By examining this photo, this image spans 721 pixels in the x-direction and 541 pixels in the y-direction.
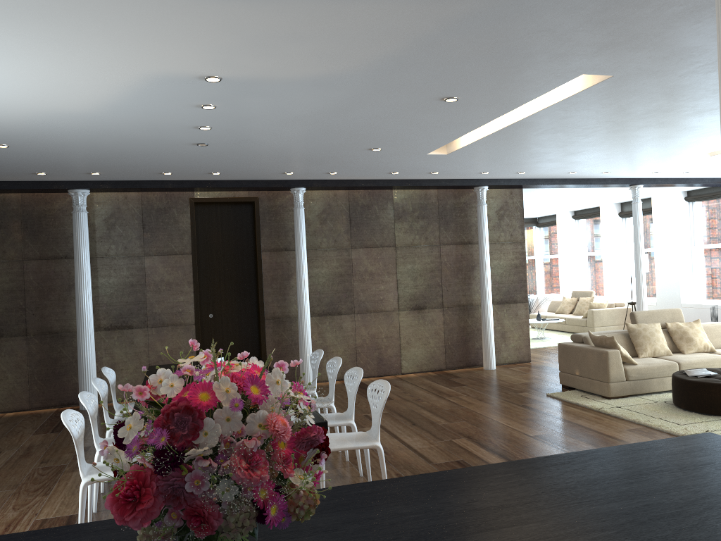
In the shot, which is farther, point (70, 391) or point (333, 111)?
point (70, 391)

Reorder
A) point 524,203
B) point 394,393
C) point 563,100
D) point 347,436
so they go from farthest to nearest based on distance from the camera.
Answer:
1. point 524,203
2. point 394,393
3. point 563,100
4. point 347,436

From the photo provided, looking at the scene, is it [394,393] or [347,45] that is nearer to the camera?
[347,45]

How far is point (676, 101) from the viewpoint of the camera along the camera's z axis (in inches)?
215

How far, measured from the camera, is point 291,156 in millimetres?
7132

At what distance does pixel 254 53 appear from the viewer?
381 cm

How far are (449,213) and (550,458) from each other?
8.00m

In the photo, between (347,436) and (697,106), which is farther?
(697,106)

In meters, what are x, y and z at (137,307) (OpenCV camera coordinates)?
(-3.10, 0.51, 8.70)

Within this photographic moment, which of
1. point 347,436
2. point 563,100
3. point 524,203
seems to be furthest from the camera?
point 524,203

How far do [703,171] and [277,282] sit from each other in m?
7.06

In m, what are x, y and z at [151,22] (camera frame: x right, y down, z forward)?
(-1.10, -1.30, 3.28)

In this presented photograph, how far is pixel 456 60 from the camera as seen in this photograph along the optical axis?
4107mm

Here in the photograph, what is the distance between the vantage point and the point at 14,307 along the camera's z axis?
828cm

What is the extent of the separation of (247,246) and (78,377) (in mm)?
2917

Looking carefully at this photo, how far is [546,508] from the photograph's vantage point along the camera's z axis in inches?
70.2

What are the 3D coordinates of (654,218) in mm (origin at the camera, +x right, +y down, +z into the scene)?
(6378, -1138, 13547)

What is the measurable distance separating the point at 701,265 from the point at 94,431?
1219cm

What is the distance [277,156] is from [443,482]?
221 inches

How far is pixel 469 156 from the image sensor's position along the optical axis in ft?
25.2

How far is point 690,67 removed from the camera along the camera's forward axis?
452cm

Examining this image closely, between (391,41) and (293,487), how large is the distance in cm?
292

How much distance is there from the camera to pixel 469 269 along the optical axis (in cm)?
1011
